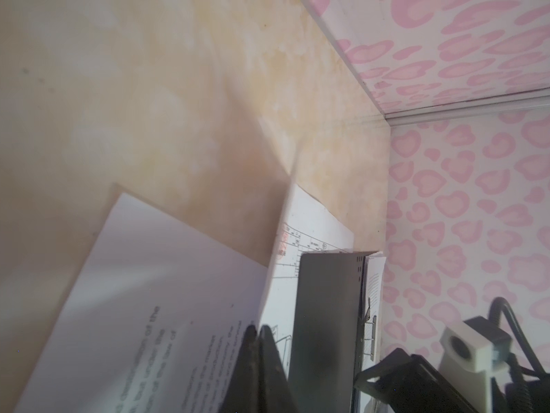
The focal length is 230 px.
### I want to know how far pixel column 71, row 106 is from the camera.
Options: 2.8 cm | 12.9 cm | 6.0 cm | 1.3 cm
6.0 cm

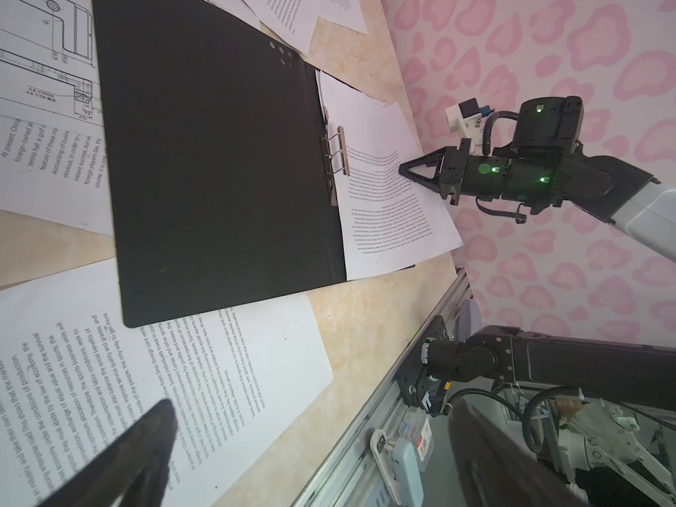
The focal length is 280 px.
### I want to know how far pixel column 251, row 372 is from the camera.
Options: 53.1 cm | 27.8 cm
27.8 cm

